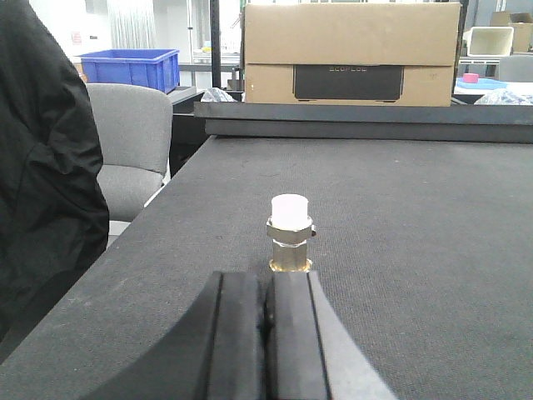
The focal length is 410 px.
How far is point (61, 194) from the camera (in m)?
0.674
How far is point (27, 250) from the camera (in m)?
0.647
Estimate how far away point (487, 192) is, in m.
0.611
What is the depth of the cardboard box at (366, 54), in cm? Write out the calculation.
Real size ≈ 44.6 cm
Endpoints: (245, 54), (455, 54)
Size in the image = 455 - 245 = 210 px
Depth = focal length * real size / size in the image = 410 * 44.6 / 210 = 87.1 cm
